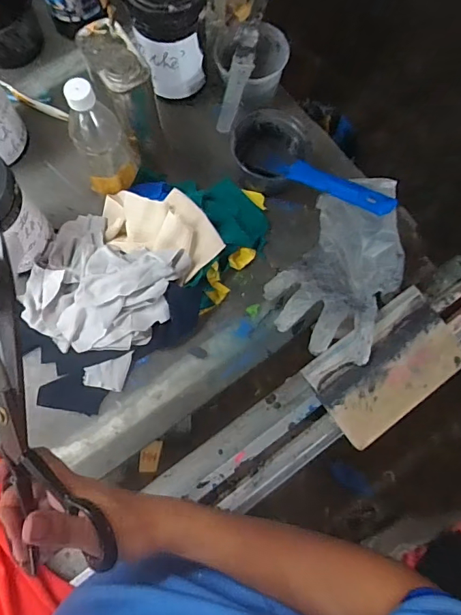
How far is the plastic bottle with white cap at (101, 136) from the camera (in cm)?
56.3
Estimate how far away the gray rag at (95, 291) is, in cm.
61.1
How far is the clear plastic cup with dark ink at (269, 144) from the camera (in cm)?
66.9
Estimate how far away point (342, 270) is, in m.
0.559
